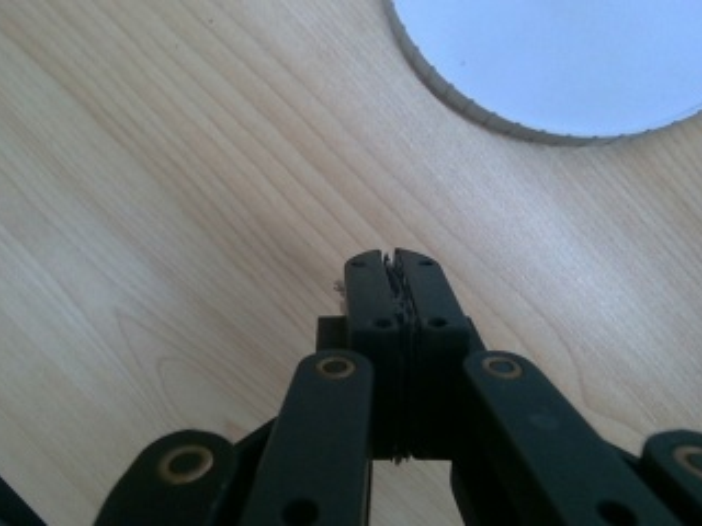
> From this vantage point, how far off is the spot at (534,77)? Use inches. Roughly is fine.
Maybe 7 inches.
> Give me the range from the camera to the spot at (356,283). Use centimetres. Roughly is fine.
10 centimetres from the camera.
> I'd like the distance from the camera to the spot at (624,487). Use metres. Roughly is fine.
It's 0.05 metres away.
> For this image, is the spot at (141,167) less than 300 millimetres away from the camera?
yes
